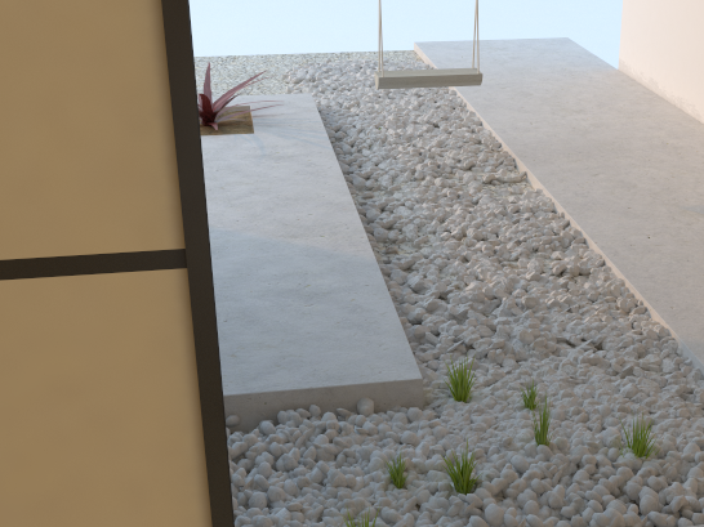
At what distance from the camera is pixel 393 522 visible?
8.48 ft

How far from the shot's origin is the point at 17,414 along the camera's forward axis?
764mm

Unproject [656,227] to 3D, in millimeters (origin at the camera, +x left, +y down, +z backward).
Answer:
(-1163, -140, -4281)

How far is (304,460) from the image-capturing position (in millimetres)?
2813

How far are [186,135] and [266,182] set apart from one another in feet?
13.2

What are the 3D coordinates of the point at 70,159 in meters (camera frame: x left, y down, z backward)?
(0.17, -0.06, -0.71)

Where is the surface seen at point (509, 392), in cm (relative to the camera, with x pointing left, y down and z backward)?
(-44, 36, -311)

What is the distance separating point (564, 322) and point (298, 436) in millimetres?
1057

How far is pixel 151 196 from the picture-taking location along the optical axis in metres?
0.72

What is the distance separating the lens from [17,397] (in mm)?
760

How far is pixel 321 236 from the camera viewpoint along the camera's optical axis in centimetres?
410

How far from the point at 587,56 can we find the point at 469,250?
11.6ft

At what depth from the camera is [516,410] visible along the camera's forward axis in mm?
3030

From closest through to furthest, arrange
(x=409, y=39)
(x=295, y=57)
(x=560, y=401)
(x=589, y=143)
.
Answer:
(x=560, y=401) → (x=589, y=143) → (x=295, y=57) → (x=409, y=39)

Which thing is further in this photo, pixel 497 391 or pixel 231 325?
pixel 231 325

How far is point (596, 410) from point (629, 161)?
235 cm

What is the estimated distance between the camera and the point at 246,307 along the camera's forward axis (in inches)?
139

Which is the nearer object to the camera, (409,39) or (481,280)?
(481,280)

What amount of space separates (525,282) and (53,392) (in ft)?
10.4

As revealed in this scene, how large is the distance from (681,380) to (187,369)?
8.67ft

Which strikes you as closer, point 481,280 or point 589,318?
point 589,318

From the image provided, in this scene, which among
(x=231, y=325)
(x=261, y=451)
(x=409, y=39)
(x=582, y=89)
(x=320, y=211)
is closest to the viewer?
(x=261, y=451)

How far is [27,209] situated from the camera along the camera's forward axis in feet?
2.35
